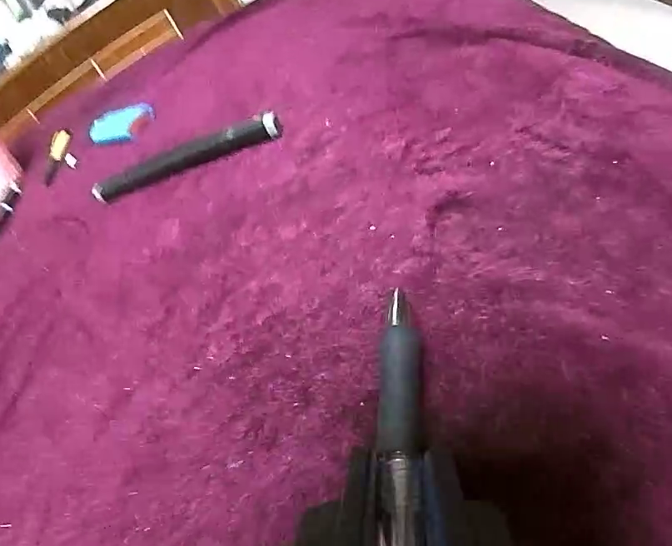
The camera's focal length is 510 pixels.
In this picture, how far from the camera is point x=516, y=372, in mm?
139

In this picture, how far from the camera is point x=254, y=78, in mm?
379

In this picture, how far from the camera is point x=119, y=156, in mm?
391

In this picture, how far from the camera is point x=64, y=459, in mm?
191

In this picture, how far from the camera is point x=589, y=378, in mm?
128

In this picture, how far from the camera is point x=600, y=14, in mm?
1765

